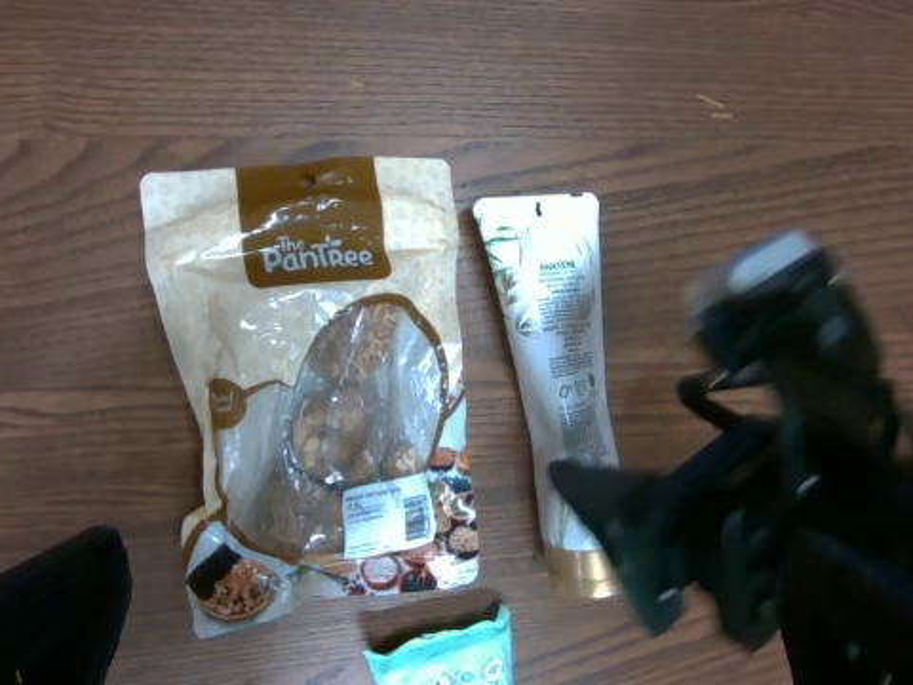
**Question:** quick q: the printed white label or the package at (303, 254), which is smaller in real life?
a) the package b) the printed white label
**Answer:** b

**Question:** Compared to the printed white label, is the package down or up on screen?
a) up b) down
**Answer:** a

